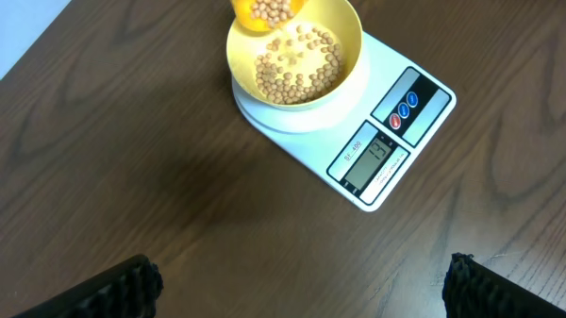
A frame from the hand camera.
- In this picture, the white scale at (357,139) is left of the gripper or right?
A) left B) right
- B) right
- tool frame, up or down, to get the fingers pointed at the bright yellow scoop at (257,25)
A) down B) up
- B) up
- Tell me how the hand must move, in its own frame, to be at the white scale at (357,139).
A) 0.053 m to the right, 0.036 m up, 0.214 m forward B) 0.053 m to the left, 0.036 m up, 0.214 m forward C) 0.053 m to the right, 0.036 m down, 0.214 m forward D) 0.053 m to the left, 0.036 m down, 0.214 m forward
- C) 0.053 m to the right, 0.036 m down, 0.214 m forward
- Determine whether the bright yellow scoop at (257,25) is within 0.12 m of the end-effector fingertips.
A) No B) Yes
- A) No
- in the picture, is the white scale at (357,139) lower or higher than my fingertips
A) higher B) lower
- A) higher
